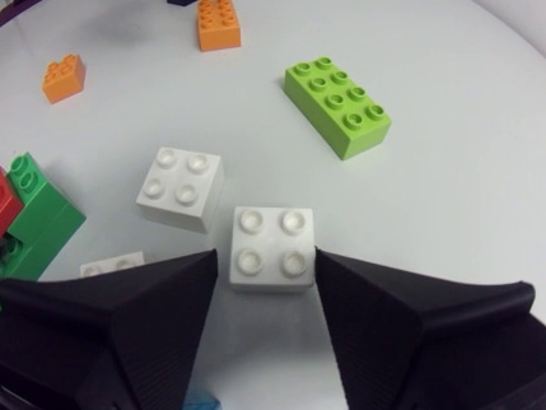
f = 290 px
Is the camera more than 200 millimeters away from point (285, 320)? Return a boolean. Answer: false
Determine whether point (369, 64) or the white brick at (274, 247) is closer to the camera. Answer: the white brick at (274, 247)
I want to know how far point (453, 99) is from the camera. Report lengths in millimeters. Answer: 184 millimeters
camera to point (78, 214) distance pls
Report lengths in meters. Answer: 0.124 meters
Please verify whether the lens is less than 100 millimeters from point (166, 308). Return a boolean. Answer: true
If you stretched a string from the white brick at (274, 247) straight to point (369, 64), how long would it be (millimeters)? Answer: 169 millimeters
